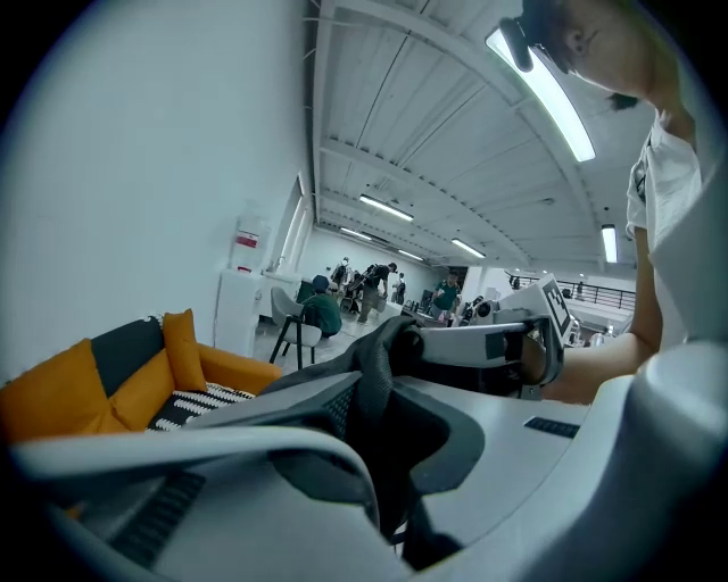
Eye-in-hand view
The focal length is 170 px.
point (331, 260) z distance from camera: 14 feet
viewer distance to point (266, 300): 7 feet
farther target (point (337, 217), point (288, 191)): point (337, 217)
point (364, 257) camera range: 14 feet
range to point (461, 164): 6 feet
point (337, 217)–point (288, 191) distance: 7 feet
